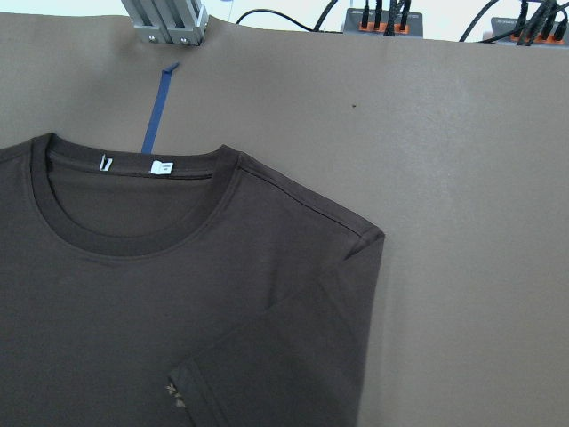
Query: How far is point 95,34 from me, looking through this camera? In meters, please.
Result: 0.427 meters
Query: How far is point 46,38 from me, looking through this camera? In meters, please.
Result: 0.431 meters
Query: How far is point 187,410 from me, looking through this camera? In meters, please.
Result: 0.316 meters
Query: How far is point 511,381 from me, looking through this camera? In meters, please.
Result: 0.307 meters
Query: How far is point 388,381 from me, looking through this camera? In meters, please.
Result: 0.314 meters
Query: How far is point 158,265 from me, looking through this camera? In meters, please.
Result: 0.351 meters
